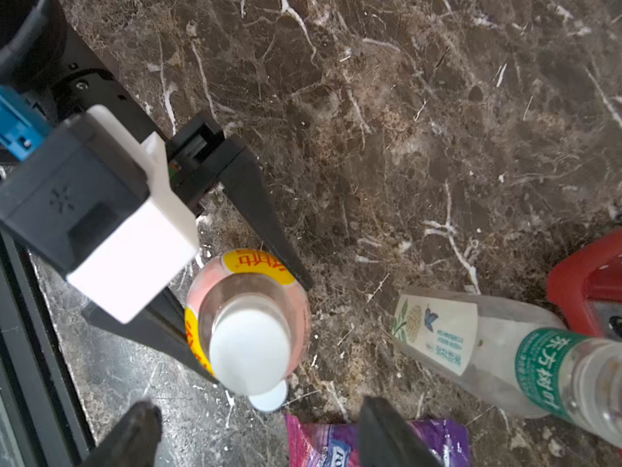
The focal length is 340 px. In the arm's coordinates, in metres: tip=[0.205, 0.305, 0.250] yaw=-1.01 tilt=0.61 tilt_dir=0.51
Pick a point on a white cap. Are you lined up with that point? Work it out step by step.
White cap: at (239, 367)
Going straight down, the gripper lands at: (258, 374)
Gap right in the picture ≈ -0.008 m
Gap up in the picture ≈ 0.003 m
Picture right, in the arm's axes = (cos(yaw), sin(yaw)) = (cos(-1.01), sin(-1.01)) = (0.532, -0.847)
Picture up, in the arm's axes = (-sin(yaw), cos(yaw)) = (0.847, 0.532)
Move = gap right · picture right + gap up · picture up = -0.008 · (0.532, -0.847) + 0.003 · (0.847, 0.532) = (-0.002, 0.008) m
Goal = tip + move = (0.205, 0.305) + (-0.002, 0.008) = (0.203, 0.313) m
Length of the move = √((-0.002)² + 0.008²) = 0.008 m
Lined up (within 0.02 m)? 0.008 < 0.02, so yes
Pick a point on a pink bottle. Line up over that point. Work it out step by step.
Pink bottle: at (273, 326)
Going straight down, the gripper lands at: (258, 374)
Gap right in the picture ≈ 0.005 m
Gap up in the picture ≈ 0.018 m
Picture right, in the arm's axes = (cos(yaw), sin(yaw)) = (cos(-1.01), sin(-1.01)) = (0.532, -0.847)
Picture up, in the arm's axes = (-sin(yaw), cos(yaw)) = (0.847, 0.532)
Move = gap right · picture right + gap up · picture up = 0.005 · (0.532, -0.847) + 0.018 · (0.847, 0.532) = (0.018, 0.005) m
Goal = tip + move = (0.205, 0.305) + (0.018, 0.005) = (0.223, 0.310) m
Length of the move = √(0.018² + 0.005²) = 0.019 m
Lined up already (within 0.02 m)? 0.019 < 0.02, so yes
